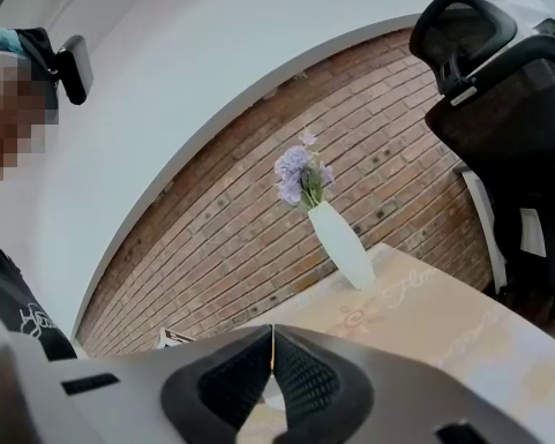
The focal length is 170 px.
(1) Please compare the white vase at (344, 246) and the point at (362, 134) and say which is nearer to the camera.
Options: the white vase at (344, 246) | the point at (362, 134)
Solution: the white vase at (344, 246)
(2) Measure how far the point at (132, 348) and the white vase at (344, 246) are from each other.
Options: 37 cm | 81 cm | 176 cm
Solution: 176 cm
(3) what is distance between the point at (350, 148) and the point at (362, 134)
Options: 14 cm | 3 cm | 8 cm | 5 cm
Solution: 8 cm
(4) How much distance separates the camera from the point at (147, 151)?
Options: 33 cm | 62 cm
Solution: 62 cm
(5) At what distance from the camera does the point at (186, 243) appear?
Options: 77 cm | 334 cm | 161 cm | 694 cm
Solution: 77 cm
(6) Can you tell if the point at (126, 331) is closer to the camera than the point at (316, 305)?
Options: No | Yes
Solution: No
